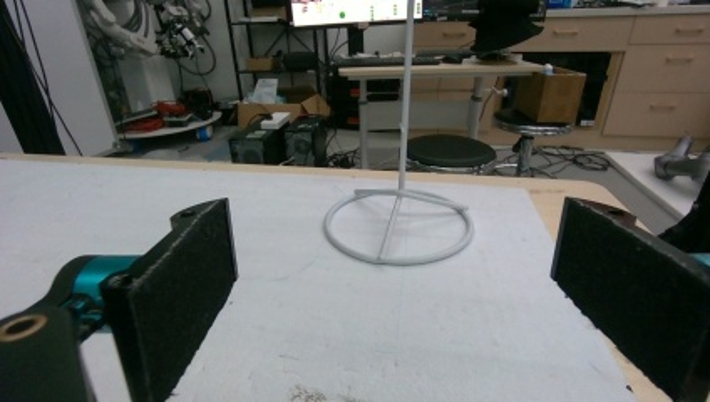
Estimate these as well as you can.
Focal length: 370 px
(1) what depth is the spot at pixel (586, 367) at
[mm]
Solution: about 197 mm
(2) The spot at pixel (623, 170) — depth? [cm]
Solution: about 206.3 cm
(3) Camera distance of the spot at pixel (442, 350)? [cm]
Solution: about 21.0 cm
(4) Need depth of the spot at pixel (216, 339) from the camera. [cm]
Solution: about 22.1 cm
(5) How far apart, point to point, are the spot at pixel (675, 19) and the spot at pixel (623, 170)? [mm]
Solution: about 890 mm
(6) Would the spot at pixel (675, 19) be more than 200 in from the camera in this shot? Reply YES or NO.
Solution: NO
